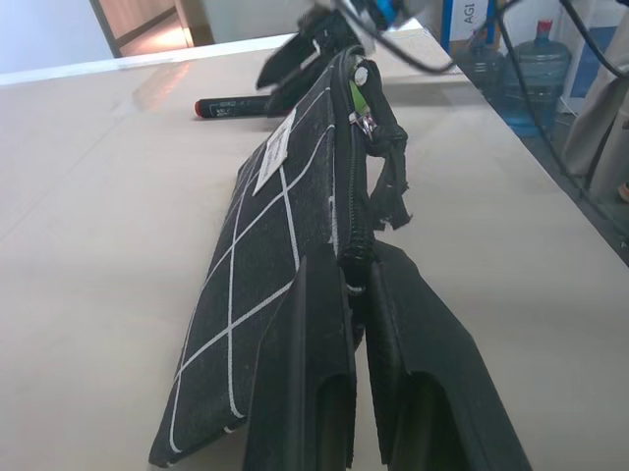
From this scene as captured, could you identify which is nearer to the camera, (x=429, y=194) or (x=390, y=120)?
(x=390, y=120)

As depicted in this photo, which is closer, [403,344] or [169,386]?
[403,344]

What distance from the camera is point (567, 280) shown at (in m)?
0.197

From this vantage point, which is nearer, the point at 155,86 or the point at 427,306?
the point at 427,306

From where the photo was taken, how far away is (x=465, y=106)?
0.374 m

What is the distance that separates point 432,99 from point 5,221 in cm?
41.9

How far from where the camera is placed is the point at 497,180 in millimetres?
273

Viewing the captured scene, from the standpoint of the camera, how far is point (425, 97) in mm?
402

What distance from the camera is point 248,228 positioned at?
180mm

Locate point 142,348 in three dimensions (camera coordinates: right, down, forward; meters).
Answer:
(-0.093, 0.060, 0.207)

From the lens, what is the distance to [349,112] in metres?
0.140

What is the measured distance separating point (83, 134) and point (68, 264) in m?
0.262

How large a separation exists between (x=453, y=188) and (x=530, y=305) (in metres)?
0.108

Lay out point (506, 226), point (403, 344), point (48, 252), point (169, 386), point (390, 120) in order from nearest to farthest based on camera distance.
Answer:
point (403, 344)
point (390, 120)
point (169, 386)
point (506, 226)
point (48, 252)

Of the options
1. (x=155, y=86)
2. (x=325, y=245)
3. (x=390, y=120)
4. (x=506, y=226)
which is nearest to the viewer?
(x=325, y=245)

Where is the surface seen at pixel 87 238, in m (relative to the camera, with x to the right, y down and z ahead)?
(-0.176, 0.001, 0.298)

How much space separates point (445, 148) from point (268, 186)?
192 millimetres

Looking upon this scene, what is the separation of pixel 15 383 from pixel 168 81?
0.502 metres

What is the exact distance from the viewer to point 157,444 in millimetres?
154

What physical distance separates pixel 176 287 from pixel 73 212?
0.162m

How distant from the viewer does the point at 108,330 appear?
0.730 feet

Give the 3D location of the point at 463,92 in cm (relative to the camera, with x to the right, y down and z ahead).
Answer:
(15.4, -15.1, 40.0)

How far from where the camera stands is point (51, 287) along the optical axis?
26.2 cm
